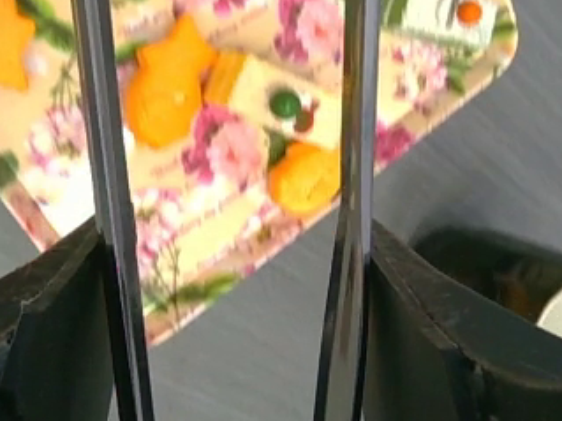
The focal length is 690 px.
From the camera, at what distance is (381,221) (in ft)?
1.373

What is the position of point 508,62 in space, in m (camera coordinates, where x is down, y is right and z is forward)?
(-0.089, 0.136, 0.412)

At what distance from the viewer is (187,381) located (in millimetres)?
382

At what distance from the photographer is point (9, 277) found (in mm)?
104

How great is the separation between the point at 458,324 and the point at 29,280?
0.061 meters

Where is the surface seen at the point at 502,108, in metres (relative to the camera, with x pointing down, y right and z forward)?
(-0.066, 0.142, 0.443)

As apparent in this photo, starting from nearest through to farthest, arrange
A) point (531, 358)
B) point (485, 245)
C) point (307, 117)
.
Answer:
point (531, 358) → point (307, 117) → point (485, 245)

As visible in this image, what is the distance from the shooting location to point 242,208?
1.200 feet

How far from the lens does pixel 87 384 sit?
11.3 cm

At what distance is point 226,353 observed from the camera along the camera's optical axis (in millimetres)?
389

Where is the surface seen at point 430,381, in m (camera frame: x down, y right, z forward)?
(0.020, 0.017, 0.083)

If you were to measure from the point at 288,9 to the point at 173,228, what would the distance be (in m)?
0.126

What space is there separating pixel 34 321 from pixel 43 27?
0.239 m

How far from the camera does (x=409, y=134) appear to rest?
0.396 metres

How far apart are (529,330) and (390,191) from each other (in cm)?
33.0

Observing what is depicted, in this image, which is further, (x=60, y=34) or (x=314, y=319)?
(x=314, y=319)

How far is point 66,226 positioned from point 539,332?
27.0 centimetres

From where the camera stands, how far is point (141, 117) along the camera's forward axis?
30.7 centimetres

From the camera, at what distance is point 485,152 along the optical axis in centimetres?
44.6

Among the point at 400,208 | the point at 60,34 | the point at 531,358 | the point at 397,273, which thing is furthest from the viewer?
the point at 400,208

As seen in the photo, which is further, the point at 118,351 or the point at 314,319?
the point at 314,319

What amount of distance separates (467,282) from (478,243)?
1.08 inches

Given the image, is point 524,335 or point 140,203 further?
point 140,203
